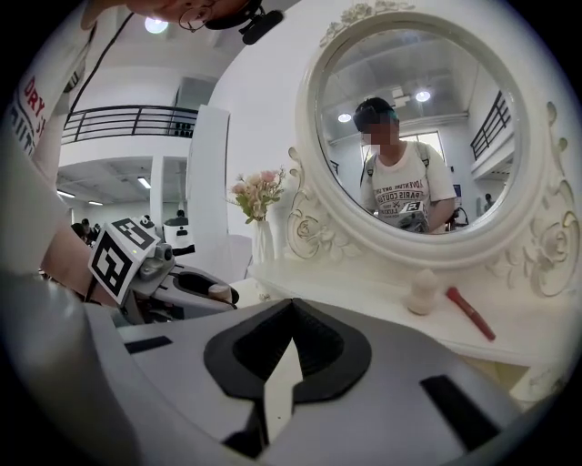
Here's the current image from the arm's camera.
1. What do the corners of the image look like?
The corners are dark, with the rounded vignette of a wide-angle lens.
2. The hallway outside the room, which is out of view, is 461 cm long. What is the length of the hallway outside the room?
461 cm
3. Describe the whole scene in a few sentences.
A gripper points toward a white vanity table with an ornate framed mirror, a vase of flowers, a pale rounded object and a red-handled item on it. The mirror reflects a person in a white printed T-shirt and a dark cap. To the left, a second device with black-and-white square markers is visible, with a bright room and a railed upper level behind it.
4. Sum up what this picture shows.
It shows a gripper's view of a white dressing table with a decorative mirror that reflects a person.
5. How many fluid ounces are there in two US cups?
There are 16 US fluid ounces in two US cups.
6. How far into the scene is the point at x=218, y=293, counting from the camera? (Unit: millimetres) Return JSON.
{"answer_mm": 157}
